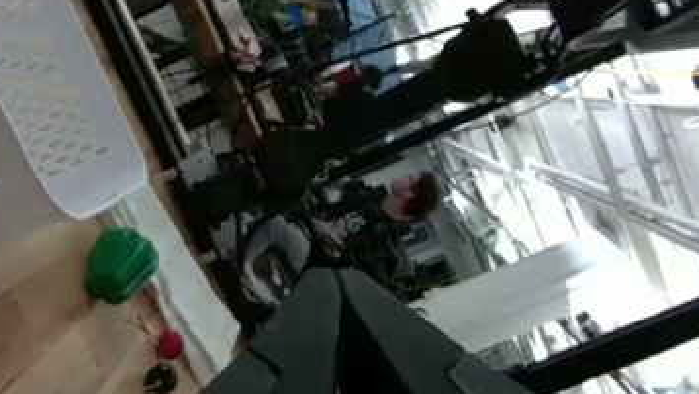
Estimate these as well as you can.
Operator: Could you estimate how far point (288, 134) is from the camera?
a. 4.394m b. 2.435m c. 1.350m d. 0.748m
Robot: d. 0.748m
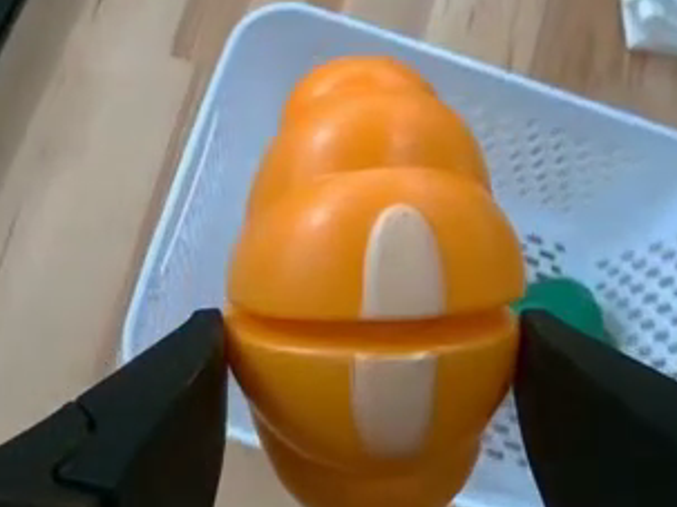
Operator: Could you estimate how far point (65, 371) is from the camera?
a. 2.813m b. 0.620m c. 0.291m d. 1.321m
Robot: c. 0.291m
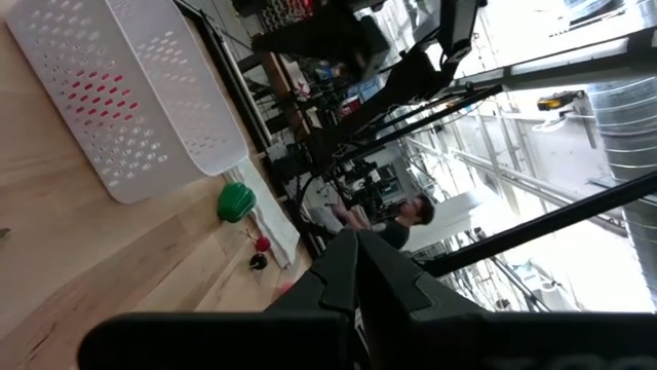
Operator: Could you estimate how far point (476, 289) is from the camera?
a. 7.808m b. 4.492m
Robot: b. 4.492m
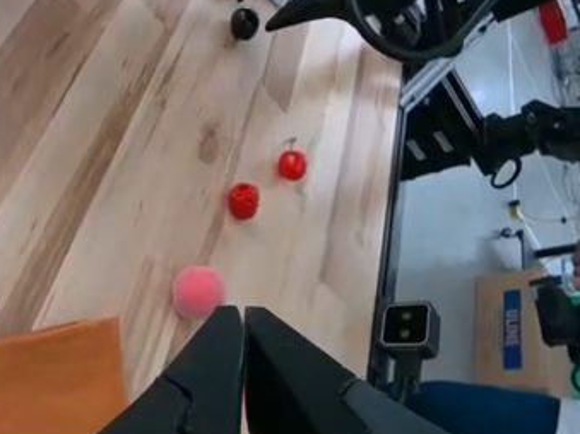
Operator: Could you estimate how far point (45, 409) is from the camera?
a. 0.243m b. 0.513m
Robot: a. 0.243m
